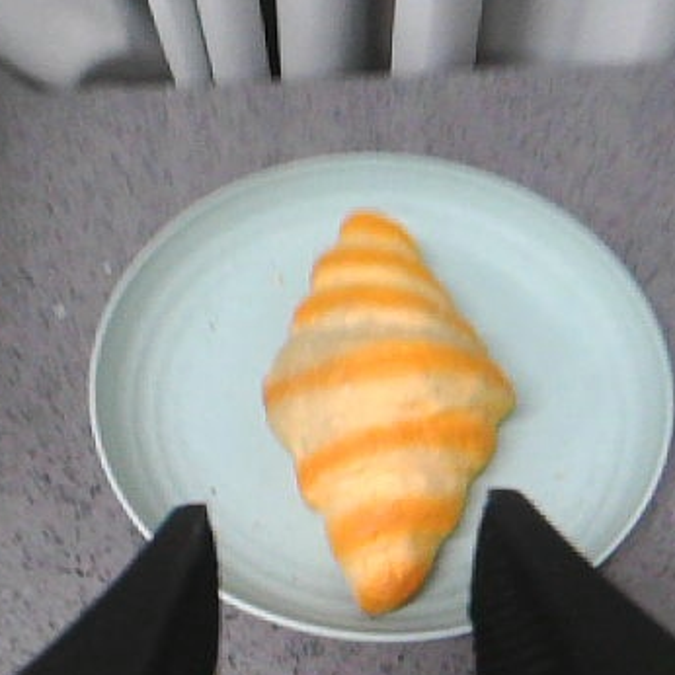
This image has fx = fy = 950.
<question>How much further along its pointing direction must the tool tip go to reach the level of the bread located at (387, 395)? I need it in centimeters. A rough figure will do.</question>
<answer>~17 centimeters.</answer>
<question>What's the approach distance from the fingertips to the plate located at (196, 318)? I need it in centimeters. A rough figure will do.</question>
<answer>~25 centimeters.</answer>
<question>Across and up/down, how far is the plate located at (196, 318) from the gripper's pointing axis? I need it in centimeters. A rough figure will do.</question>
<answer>6 centimeters to the left and 6 centimeters down.</answer>
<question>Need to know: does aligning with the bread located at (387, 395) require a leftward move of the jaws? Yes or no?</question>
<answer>No.</answer>
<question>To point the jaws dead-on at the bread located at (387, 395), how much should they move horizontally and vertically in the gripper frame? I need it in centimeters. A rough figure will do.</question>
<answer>1 centimeter to the right and 6 centimeters down.</answer>
